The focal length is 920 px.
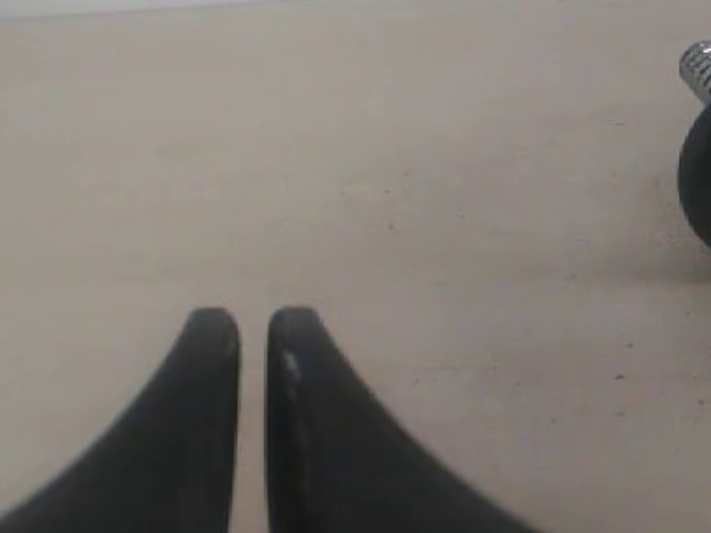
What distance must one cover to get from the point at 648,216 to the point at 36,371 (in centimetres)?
27.5

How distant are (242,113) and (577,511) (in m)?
0.30

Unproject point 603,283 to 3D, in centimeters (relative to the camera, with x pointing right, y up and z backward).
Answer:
(10.2, -0.6, -39.9)

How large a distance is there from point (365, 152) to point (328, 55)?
119 millimetres

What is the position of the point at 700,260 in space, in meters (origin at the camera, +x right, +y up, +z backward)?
(0.143, 0.004, -0.407)

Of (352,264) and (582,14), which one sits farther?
(582,14)

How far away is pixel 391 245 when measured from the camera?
1.386ft

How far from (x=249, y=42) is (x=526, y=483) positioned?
0.37 meters

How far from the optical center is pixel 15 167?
1.585 ft

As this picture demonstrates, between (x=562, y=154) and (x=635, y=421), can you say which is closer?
(x=635, y=421)

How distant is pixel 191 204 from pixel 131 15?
0.25 meters

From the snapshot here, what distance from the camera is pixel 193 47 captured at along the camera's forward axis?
59.4cm

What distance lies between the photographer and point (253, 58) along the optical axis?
22.64 inches

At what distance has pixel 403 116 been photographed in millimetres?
511

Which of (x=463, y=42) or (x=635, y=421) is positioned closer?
(x=635, y=421)

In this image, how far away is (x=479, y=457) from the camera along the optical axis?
0.33 m

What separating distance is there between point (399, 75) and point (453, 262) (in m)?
0.18

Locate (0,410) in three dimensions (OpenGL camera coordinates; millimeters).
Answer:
(-136, -55, -352)

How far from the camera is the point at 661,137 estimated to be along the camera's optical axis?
48.2 cm

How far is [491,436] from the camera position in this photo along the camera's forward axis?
1.108ft

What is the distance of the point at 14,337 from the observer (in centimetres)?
38.0
